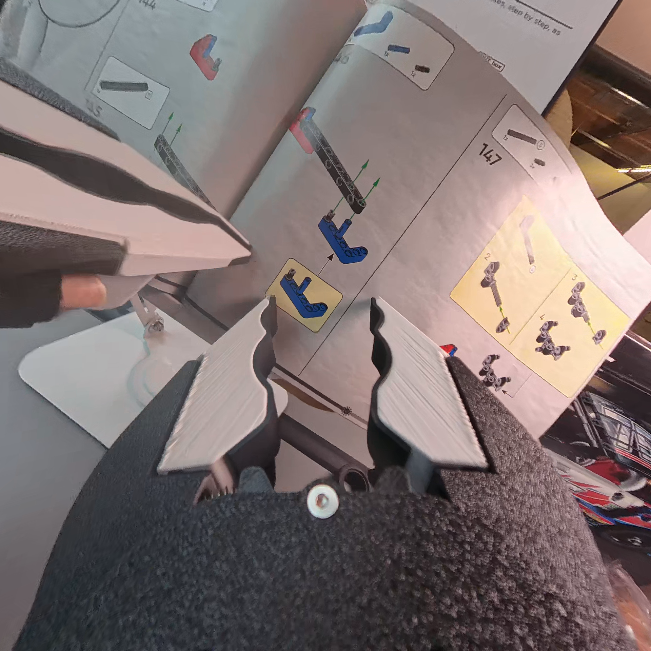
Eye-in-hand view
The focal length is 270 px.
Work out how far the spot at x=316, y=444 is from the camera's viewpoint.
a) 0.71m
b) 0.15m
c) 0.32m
c)

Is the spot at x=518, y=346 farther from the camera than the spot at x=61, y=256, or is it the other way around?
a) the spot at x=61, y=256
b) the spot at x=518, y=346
b)

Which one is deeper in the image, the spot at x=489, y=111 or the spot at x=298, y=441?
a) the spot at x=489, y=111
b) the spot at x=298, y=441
b)

